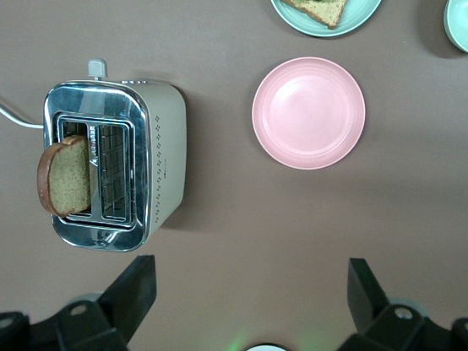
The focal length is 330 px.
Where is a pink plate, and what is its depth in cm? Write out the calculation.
Pixel: (308, 110)
Edge pixels: (252, 113), (365, 113)
Size in the image = 365 - 252 = 113 px
True size ~ 20.2 cm
Distance from the camera = focal length * true size / size in the image = 330 * 20.2 / 113 = 59.0 cm
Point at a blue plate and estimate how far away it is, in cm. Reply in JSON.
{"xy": [365, 0], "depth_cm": 54.3}
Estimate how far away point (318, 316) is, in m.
0.681
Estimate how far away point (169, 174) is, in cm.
53.4
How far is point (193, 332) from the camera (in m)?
0.711
